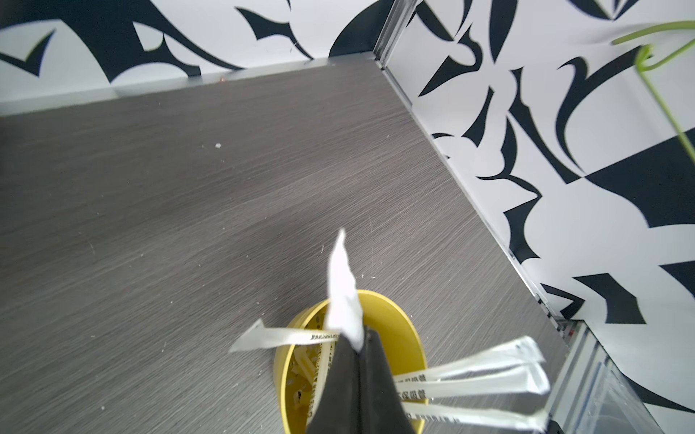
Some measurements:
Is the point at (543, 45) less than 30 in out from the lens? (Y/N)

Y

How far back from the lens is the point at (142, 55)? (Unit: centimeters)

32.8 cm

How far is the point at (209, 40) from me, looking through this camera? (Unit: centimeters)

36.0 cm

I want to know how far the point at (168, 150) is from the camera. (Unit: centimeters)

33.2 cm

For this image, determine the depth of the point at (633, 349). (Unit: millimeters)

460 mm

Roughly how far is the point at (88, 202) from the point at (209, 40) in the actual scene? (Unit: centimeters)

25.8 cm

